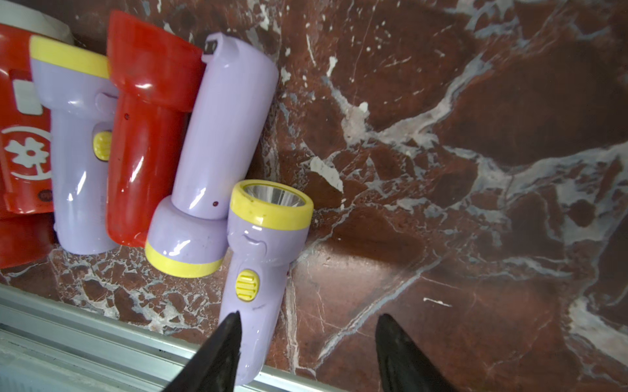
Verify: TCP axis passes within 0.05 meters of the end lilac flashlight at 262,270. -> Yes
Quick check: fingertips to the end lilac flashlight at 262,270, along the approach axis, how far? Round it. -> 3 centimeters
